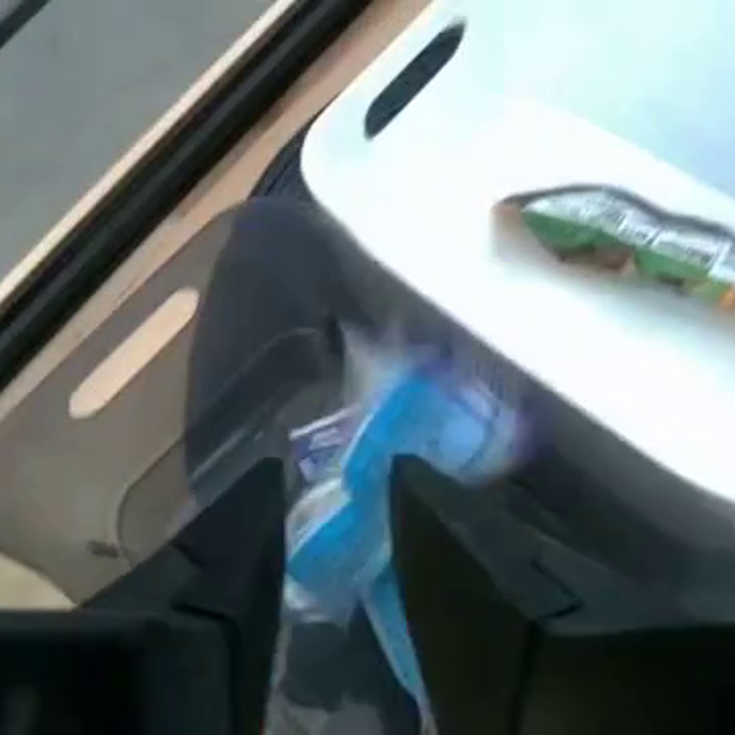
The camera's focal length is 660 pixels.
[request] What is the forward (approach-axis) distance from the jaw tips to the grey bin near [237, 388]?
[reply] 14.4 cm
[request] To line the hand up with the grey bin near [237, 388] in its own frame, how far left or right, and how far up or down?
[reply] 2.7 cm left, 3.8 cm down
